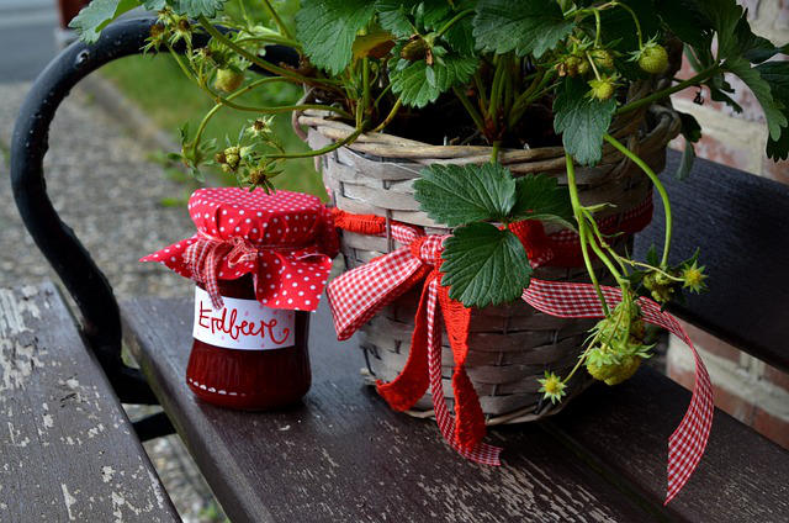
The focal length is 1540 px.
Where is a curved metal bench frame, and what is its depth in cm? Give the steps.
Pixel: (48, 217)
Edge pixels: (81, 43), (115, 391)
Span in the image = sqrt((115 - 81)^2 + (391 - 43)^2) = 350 px
Actual span: about 22.2 cm
Distance = focal length * actual span / span in the image = 1540 * 22.2 / 350 = 97.7 cm
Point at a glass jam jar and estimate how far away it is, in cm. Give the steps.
Pixel: (253, 291)
Edge pixels: (245, 407), (258, 190)
Span in the image = sqrt((258 - 245)^2 + (407 - 190)^2) = 217 px
Actual span: about 12.8 cm
Distance = focal length * actual span / span in the image = 1540 * 12.8 / 217 = 90.8 cm
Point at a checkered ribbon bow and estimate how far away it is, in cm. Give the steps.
Pixel: (427, 337)
Edge pixels: (338, 278), (711, 422)
Span in the image = sqrt((711 - 338)^2 + (422 - 278)^2) = 400 px
Actual span: about 22.4 cm
Distance = focal length * actual span / span in the image = 1540 * 22.4 / 400 = 86.2 cm
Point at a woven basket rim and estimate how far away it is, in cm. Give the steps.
Pixel: (483, 153)
Edge pixels: (302, 138), (676, 123)
Span in the image = sqrt((676 - 302)^2 + (138 - 123)^2) = 374 px
Actual span: about 20.3 cm
Distance = focal length * actual span / span in the image = 1540 * 20.3 / 374 = 83.6 cm
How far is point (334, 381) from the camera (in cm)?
97.7
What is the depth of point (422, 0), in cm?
77.2
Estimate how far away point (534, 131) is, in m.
0.894
